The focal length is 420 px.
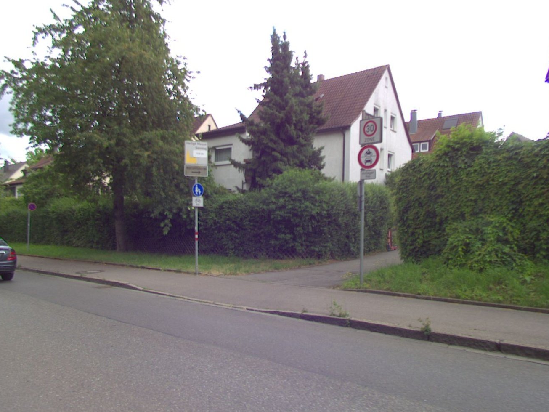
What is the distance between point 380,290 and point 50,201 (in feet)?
87.6

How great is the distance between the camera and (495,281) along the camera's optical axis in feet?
28.6

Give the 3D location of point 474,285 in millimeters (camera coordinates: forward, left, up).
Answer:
(8737, -4148, -1596)

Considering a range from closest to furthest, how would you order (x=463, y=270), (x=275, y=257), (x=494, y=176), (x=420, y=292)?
1. (x=420, y=292)
2. (x=463, y=270)
3. (x=494, y=176)
4. (x=275, y=257)

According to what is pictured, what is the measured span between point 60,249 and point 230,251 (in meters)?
13.0

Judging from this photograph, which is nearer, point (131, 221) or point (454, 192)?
point (454, 192)

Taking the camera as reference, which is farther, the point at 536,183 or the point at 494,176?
the point at 494,176

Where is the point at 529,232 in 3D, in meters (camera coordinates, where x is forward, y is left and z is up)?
(9.60, -5.77, -0.59)

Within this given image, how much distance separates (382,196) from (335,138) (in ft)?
20.9

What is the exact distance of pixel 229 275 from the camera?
42.9 ft

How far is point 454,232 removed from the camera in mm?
10725

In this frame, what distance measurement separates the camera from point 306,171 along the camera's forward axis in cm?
1944

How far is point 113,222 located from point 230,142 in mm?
8798

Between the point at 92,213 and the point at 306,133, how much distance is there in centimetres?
1365

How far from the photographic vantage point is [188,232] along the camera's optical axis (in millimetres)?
19040

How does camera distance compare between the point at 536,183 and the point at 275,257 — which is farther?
the point at 275,257

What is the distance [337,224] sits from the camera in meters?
17.5

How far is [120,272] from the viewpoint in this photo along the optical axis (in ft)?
47.7

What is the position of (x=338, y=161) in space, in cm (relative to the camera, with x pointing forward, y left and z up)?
(2536, -386, 256)

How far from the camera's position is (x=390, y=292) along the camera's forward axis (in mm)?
9186

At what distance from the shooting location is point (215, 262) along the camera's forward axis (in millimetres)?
15437

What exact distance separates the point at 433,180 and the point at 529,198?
8.38 feet

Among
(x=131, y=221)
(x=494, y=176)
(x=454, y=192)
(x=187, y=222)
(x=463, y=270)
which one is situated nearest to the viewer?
(x=463, y=270)
